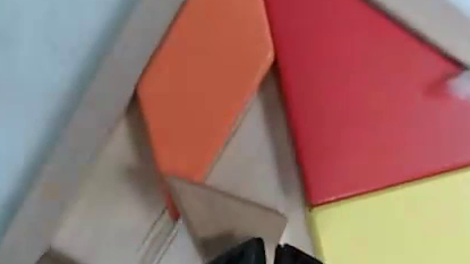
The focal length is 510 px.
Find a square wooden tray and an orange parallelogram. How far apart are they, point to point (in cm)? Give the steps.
Square wooden tray: pixel (86, 136), depth ≈ 12.2 cm
Orange parallelogram: pixel (208, 57), depth ≈ 12.0 cm
Difference in the image plane ≈ 3.5 cm
Depth difference = 12.2 - 12.0 = 0.2 cm
Straight-line distance = √(difference in the image plane² + depth difference²) = √(3.5² + 0.2²) = 3.5 cm
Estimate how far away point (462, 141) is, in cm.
13.1
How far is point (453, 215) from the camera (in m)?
0.134
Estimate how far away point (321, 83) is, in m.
0.124
